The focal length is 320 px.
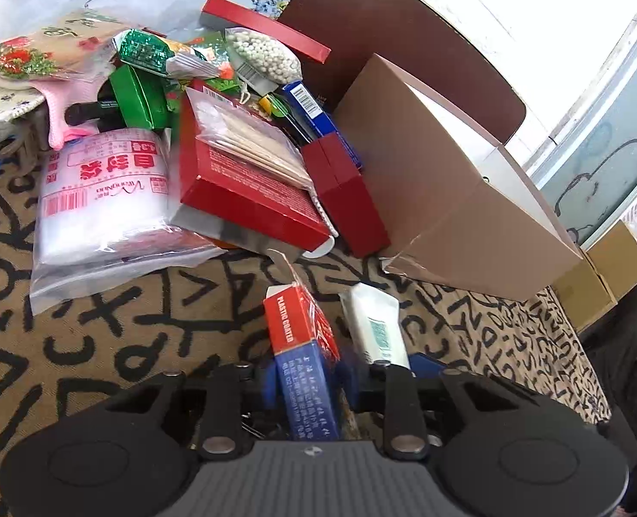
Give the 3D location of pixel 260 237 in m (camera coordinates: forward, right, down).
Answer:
(0.194, -0.035, -0.013)

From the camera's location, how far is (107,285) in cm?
13.7

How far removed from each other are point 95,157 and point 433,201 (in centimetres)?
23.8

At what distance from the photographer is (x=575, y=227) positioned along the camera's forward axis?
103.9cm

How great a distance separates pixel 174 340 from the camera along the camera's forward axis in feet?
0.468

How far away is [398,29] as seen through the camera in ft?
1.144

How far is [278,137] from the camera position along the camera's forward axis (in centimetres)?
22.1

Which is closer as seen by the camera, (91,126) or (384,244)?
(91,126)

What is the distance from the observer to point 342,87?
0.408 metres

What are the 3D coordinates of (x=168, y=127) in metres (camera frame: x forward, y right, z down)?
(0.214, -0.115, -0.103)

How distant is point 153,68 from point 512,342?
1.435 ft

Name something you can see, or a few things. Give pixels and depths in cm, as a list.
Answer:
- red-and-blue card box (302, 360): 11.5 cm

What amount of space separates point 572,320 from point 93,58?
155.2 cm

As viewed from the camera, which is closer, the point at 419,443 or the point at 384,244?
the point at 419,443

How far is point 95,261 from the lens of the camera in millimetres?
134

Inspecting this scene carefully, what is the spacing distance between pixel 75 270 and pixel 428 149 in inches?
10.16

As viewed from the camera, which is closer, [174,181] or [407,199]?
[174,181]

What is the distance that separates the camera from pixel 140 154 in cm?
17.4
